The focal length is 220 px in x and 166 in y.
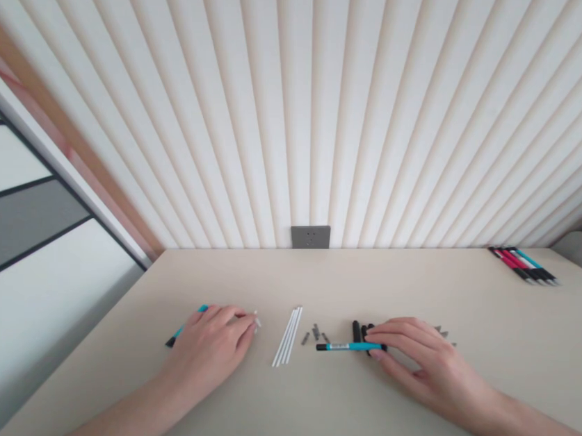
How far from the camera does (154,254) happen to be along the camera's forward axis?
0.573 m

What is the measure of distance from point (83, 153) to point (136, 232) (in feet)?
0.752

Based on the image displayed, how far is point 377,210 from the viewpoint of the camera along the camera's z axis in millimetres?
1158

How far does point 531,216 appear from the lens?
45.3 centimetres

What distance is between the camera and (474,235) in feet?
1.643

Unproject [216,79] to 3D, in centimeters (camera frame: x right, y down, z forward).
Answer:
(-23.9, -59.7, 73.2)

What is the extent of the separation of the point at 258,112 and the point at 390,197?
79.4 cm

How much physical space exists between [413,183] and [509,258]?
65.0 cm

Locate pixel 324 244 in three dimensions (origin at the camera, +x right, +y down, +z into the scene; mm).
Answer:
(80, 81, 512)

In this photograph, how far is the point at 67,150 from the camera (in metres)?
0.371

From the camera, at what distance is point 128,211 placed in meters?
0.468

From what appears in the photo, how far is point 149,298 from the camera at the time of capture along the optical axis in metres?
0.415

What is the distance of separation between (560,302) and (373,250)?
1.143 ft

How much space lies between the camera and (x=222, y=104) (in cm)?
78.3

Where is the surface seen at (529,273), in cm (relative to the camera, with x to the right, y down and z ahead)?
(50.0, 15.4, 43.1)

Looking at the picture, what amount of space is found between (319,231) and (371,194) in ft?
2.384

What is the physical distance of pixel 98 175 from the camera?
0.407 m
